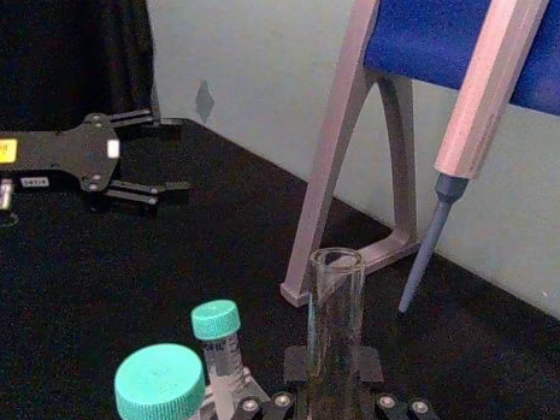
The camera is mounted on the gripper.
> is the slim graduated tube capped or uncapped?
capped
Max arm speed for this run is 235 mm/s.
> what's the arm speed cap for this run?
235 mm/s
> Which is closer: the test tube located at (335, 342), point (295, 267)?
the test tube located at (335, 342)
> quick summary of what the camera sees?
A black tabletop with a clear glass tube at the gripper, two teal-capped containers, a pink pipette-like tool by a pinkish stand with a blue panel, and another black robot gripper at left.
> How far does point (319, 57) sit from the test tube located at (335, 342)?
approximately 490 mm
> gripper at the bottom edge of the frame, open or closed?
It looks closed around the clear glass tube.
